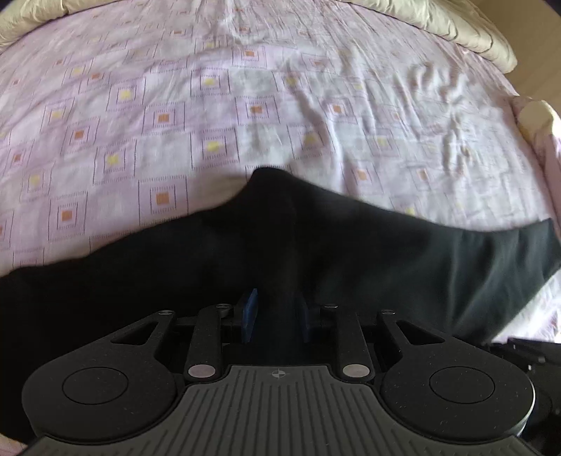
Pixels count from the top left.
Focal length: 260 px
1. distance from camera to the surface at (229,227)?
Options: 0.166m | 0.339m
0.166m
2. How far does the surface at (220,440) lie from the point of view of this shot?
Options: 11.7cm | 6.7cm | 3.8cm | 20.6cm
3.8cm
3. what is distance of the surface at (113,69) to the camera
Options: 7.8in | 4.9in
7.8in
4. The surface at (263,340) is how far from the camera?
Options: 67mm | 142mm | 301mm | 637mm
142mm
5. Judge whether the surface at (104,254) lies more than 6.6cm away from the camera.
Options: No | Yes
Yes
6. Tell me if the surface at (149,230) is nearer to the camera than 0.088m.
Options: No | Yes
No
